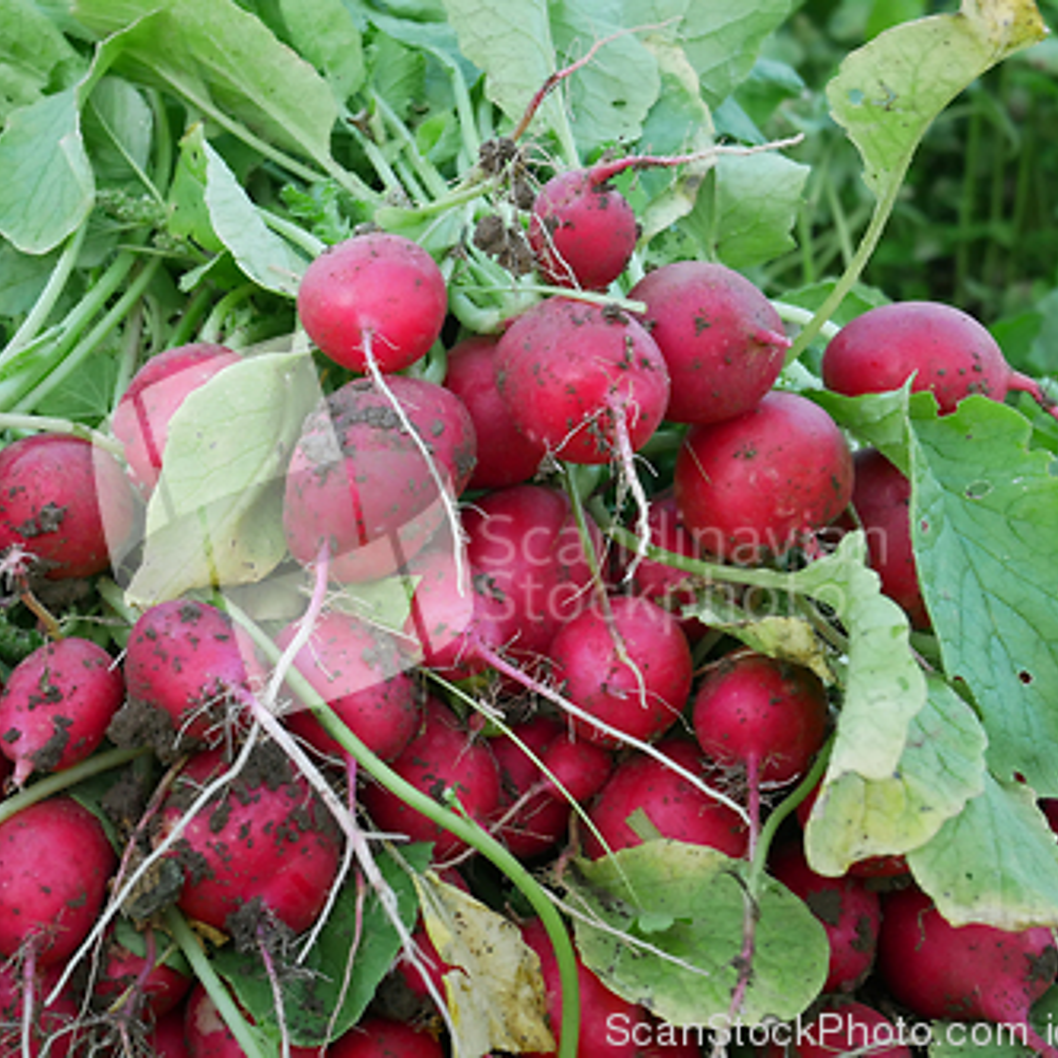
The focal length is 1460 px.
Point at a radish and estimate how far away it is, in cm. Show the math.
Position in the image: (376, 474)
Endpoints: (309, 560), (443, 389)
Size in the image = sqrt((443 - 309)^2 + (560 - 389)^2) = 217 px
Physical size: about 3.8 cm
Distance from the camera = focal length * physical size / size in the image = 1460 * 3.8 / 217 = 25.6 cm
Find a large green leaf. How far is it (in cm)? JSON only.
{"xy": [1021, 595], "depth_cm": 27.0}
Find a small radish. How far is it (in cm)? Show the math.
Position in the image: (916, 354)
Endpoints: (827, 347), (1008, 366)
Size in the image = sqrt((1008 - 827)^2 + (366 - 347)^2) = 182 px
Physical size: about 3.6 cm
Distance from the camera = focal length * physical size / size in the image = 1460 * 3.6 / 182 = 28.9 cm
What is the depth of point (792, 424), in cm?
27.0
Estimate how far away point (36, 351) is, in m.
0.298
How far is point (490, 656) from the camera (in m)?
0.264
